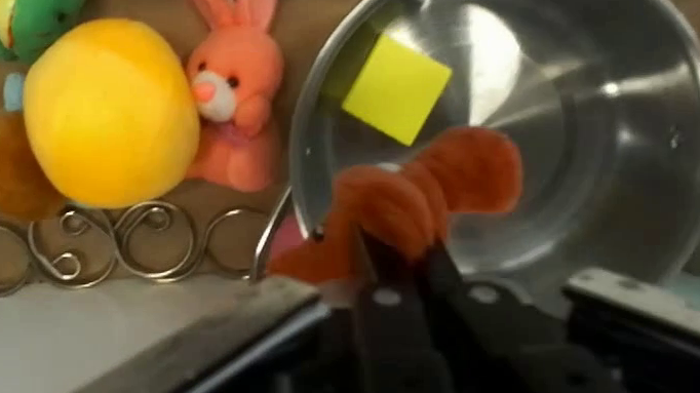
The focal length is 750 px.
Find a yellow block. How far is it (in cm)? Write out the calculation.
Pixel: (396, 87)
Endpoints: (374, 128), (418, 51)
Span in pixels = sqrt((418 - 374)**2 + (128 - 51)**2) = 89 px
True span ~ 2.9 cm
Distance = focal length * true span / span in pixels = 750 * 2.9 / 89 = 24.4 cm
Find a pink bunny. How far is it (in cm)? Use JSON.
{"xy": [240, 80], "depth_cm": 26.4}
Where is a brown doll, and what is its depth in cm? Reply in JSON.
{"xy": [471, 169], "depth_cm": 17.3}
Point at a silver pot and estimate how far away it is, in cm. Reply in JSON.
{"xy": [601, 138], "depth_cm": 28.9}
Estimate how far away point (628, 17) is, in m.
0.252
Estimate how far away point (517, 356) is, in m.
0.103
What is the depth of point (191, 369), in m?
0.106
